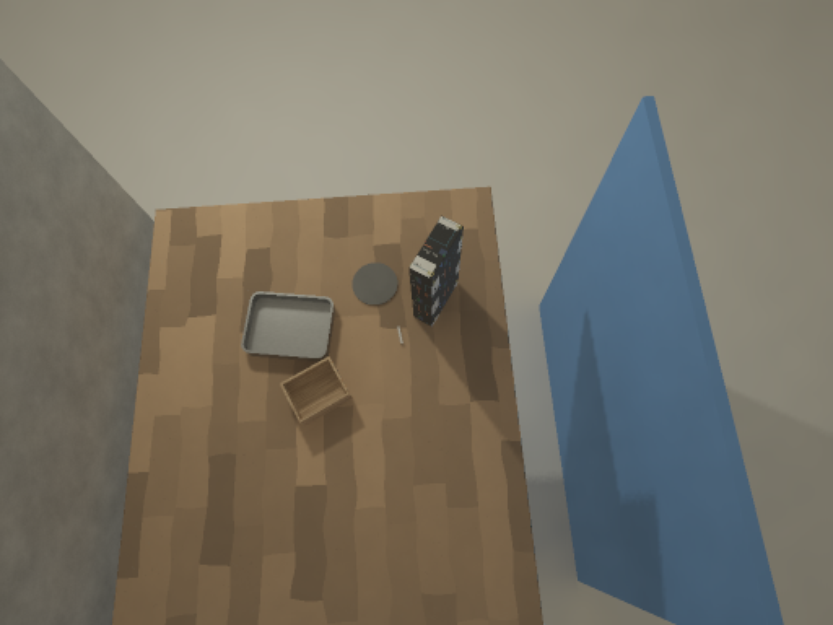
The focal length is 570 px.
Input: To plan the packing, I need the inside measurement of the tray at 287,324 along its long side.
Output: 6 in.
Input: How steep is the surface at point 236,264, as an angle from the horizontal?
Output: 0 degrees.
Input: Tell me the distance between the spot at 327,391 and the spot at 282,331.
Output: 6 in.
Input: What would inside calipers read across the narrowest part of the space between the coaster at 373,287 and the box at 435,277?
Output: 2 in.
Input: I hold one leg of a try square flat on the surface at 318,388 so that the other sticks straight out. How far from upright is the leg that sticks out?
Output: 0 degrees.
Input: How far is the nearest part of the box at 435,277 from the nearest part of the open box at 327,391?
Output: 7 in.
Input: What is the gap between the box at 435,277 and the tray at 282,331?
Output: 6 in.
